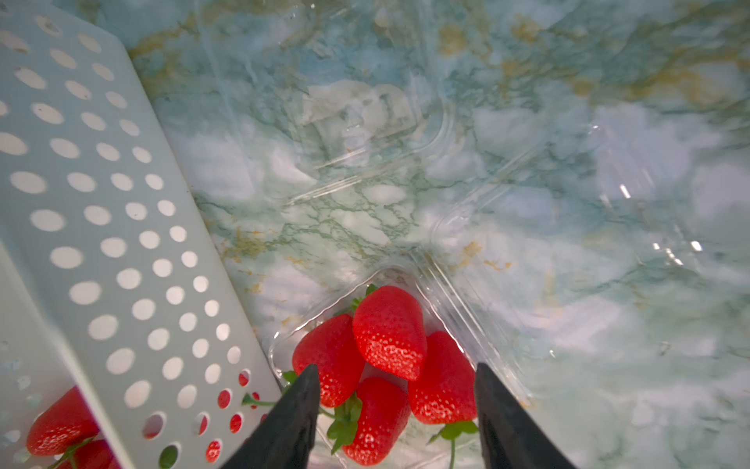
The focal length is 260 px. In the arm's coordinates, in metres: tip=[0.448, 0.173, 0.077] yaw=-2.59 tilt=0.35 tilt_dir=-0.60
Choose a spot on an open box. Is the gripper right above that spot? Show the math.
Open box: at (459, 321)
Going straight down, the gripper lands at: (397, 335)
Gap right in the picture: about 0.033 m
Gap up in the picture: about -0.007 m (measured parallel to the ground, though from here the point appears above the landing spot)
Picture right, in the arm's axes = (cos(yaw), sin(yaw)) = (cos(-2.59), sin(-2.59)) = (-0.852, -0.524)
Picture up, in the arm's axes = (-sin(yaw), cos(yaw)) = (0.524, -0.852)
Move = gap right * picture right + gap up * picture up = 0.033 * (-0.852, -0.524) + (-0.007) * (0.524, -0.852) = (-0.032, -0.011) m
New position = tip + move = (0.448, 0.173) + (-0.032, -0.011) = (0.416, 0.162) m
Distance to move = sqrt((-0.032)^2 + (-0.011)^2) = 0.034 m
Lined up (within 0.02 m)? 0.034 >= 0.02, so no
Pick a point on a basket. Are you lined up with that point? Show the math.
Basket: at (121, 203)
Going straight down, the gripper lands at: (397, 335)
Gap right in the picture: about -0.136 m
Gap up in the picture: about 0.057 m
Picture right, in the arm's axes = (cos(yaw), sin(yaw)) = (cos(-2.59), sin(-2.59)) = (-0.852, -0.524)
Picture up, in the arm's axes = (-sin(yaw), cos(yaw)) = (0.524, -0.852)
Move = gap right * picture right + gap up * picture up = -0.136 * (-0.852, -0.524) + 0.057 * (0.524, -0.852) = (0.146, 0.023) m
New position = tip + move = (0.448, 0.173) + (0.146, 0.023) = (0.594, 0.196) m
Distance to move = sqrt(0.146^2 + 0.023^2) = 0.148 m
Lined up (within 0.02 m)? 0.148 >= 0.02, so no
